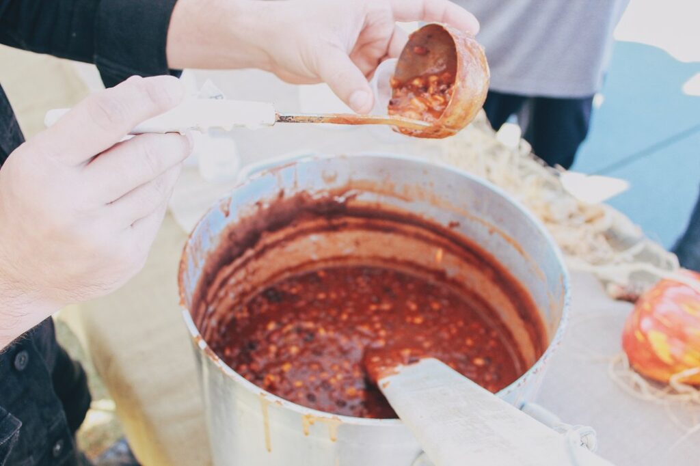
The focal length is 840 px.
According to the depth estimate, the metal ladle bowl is 694 mm from the camera.
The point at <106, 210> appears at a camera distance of 498 mm.
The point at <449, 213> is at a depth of 764 mm.
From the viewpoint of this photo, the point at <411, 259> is 845 mm away.
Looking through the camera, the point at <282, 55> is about 736 mm away.
